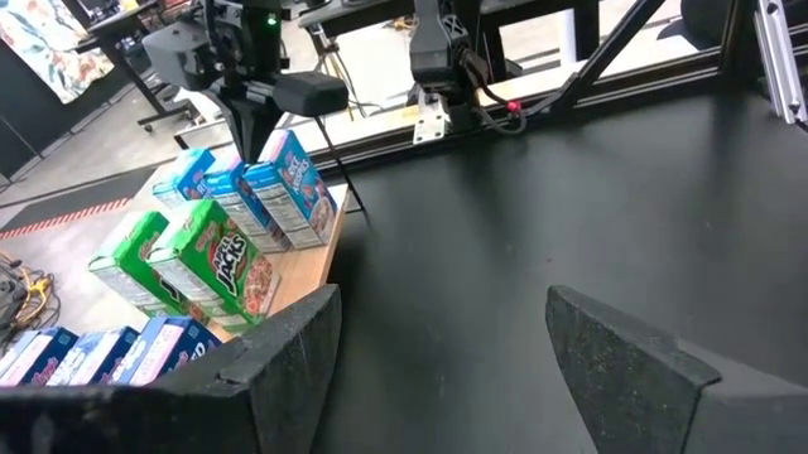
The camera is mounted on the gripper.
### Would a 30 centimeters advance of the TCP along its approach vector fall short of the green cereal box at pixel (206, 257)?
no

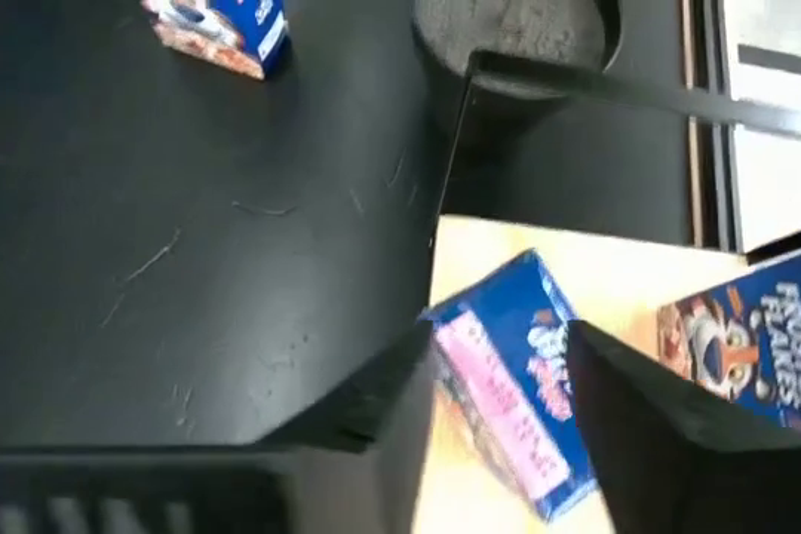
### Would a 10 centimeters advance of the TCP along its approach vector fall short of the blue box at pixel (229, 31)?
yes

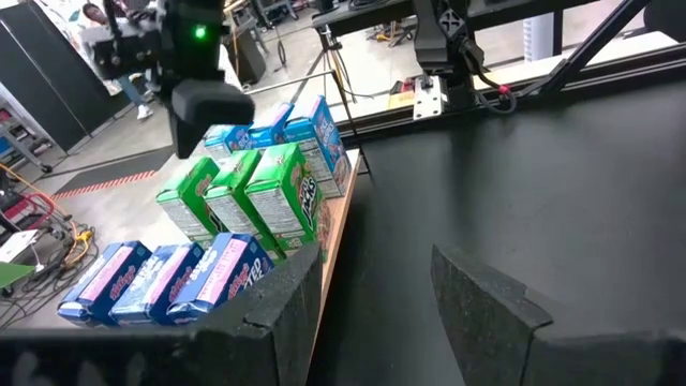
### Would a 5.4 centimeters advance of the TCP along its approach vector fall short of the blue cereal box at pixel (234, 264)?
yes

